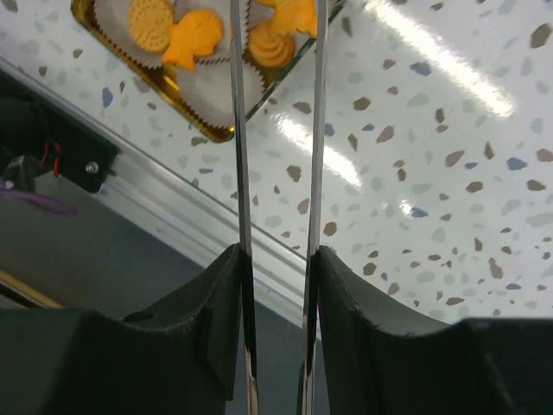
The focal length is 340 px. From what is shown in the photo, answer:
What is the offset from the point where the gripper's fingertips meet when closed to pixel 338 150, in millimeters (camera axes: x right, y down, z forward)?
(58, -83, 202)

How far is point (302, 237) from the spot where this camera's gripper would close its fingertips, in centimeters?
25.3

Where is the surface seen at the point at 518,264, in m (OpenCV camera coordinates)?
(0.263, 0.058, 0.377)

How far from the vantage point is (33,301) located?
0.473 metres

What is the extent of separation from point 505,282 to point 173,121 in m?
0.415

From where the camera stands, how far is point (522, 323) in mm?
33

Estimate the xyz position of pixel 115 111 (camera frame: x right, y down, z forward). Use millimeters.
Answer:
(-183, -110, 368)

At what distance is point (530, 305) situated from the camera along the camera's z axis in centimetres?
39.6

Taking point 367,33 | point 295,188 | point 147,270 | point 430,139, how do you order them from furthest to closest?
point 147,270
point 295,188
point 430,139
point 367,33

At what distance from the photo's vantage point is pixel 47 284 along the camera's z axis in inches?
19.06

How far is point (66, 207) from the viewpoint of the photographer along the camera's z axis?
16.89 inches

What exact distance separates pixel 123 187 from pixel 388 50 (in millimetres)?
324

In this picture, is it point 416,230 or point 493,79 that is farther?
point 416,230

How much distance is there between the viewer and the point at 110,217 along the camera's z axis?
42.5 centimetres

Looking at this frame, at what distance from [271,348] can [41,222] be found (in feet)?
1.162

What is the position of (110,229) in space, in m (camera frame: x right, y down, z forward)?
(-0.222, 0.021, 0.432)

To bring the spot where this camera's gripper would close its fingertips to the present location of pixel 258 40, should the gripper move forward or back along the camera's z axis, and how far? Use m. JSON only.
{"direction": "forward", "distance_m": 0.137}

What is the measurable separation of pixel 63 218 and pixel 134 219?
101mm

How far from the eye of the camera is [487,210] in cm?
35.6

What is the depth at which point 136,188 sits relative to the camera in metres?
0.403

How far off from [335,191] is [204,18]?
20.8 cm

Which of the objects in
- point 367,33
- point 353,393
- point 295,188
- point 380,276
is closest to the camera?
point 353,393

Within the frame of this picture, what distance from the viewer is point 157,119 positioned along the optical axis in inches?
14.38

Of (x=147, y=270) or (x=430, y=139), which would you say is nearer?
(x=430, y=139)

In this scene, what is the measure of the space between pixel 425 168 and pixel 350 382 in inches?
12.26

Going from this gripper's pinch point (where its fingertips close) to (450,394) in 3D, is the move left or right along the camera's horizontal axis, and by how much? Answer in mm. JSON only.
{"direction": "right", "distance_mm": 20}

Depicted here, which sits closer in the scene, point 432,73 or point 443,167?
point 432,73
